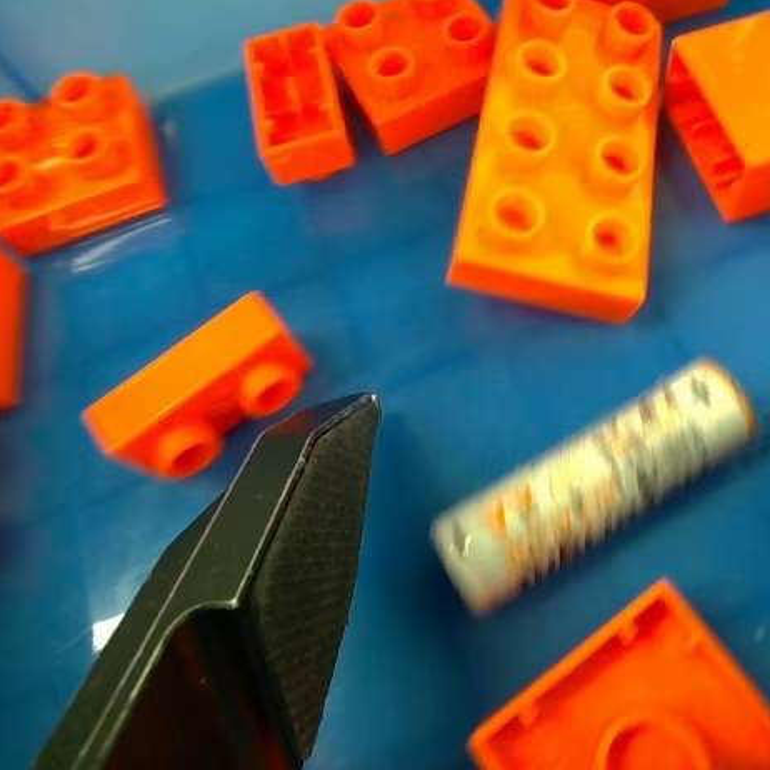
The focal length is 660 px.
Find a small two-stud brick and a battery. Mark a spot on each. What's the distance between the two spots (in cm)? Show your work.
Small two-stud brick: pixel (195, 409), depth: about 10.3 cm
Battery: pixel (595, 482), depth: about 9.4 cm
Difference across the image: about 6.2 cm
Depth difference = 10.3 - 9.4 = 0.9 cm
Distance = sqrt(difference across the image^2 + depth difference^2) = sqrt(6.2^2 + 0.9^2) = 6.3 cm
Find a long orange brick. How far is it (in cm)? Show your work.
Pixel: (559, 145)
Edges: (479, 129), (653, 165)
Apparent size = sqrt((653 - 479)^2 + (165 - 129)^2) = 178 px
Real size: about 3.1 cm
Depth = focal length * real size / apparent size = 660 * 3.1 / 178 = 11.5 cm
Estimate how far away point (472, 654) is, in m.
0.097
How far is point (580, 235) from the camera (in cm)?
10.8
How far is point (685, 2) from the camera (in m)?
0.136
